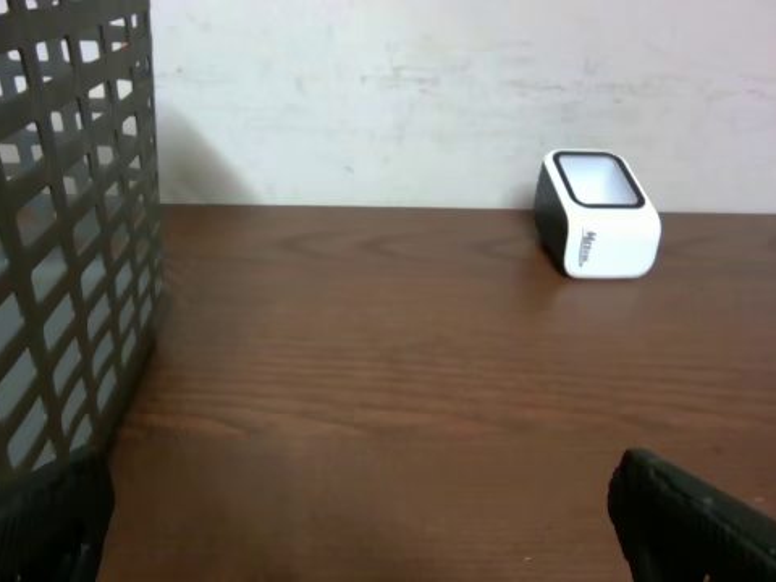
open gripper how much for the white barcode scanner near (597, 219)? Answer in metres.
0.11 metres or so.

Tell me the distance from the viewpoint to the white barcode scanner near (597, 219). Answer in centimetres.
It's 47 centimetres away.

